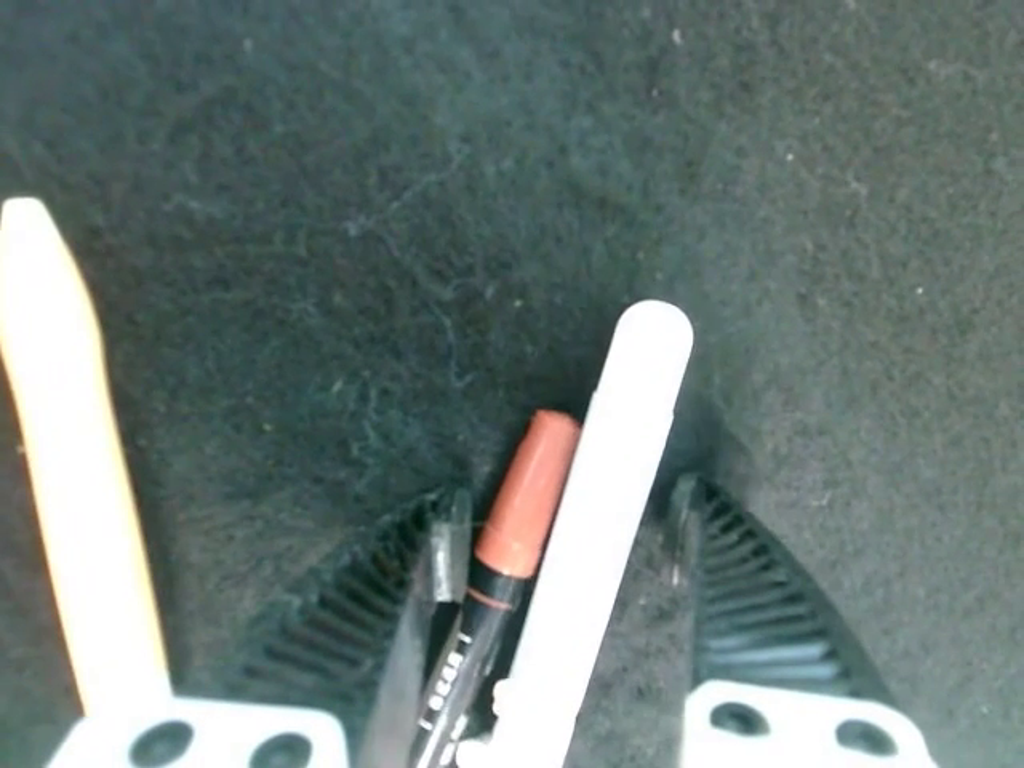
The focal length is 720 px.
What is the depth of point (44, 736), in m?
0.132
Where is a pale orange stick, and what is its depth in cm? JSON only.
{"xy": [66, 480], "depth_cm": 11.9}
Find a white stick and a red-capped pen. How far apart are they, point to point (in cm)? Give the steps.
White stick: at (618, 458), depth: about 12.2 cm
Red-capped pen: at (516, 509), depth: about 12.6 cm
Offset across the image: about 2.0 cm
Depth offset = 12.6 - 12.2 = 0.4 cm
Distance = sqrt(offset across the image^2 + depth offset^2) = sqrt(2.0^2 + 0.4^2) = 2.0 cm
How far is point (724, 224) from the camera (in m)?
0.133
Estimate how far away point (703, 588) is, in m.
0.098
